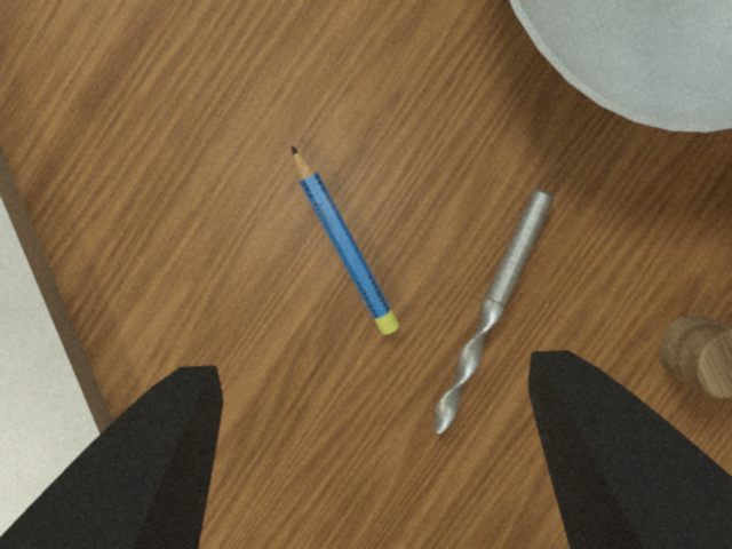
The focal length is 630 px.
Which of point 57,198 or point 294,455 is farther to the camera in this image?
point 294,455

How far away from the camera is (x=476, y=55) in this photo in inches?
10.57

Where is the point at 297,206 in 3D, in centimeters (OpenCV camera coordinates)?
(-2.9, -2.9, 26.7)

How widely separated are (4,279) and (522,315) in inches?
8.80

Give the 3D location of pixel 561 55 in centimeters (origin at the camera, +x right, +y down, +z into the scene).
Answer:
(7.6, -8.5, 24.3)

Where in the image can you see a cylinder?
[699,353]

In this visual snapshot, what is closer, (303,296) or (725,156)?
(303,296)

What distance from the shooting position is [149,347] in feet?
0.88

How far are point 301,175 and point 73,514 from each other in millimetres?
187

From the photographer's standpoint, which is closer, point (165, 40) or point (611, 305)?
point (165, 40)

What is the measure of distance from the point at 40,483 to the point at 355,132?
20.1 centimetres

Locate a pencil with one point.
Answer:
(344,245)

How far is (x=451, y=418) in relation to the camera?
28.9 cm

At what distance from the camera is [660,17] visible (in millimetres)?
275

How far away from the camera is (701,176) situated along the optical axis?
29.8 cm

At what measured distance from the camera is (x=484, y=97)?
27.3 centimetres

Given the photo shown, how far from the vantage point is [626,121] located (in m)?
0.29

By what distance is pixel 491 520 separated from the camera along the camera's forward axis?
313 millimetres

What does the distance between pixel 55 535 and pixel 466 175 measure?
226 millimetres
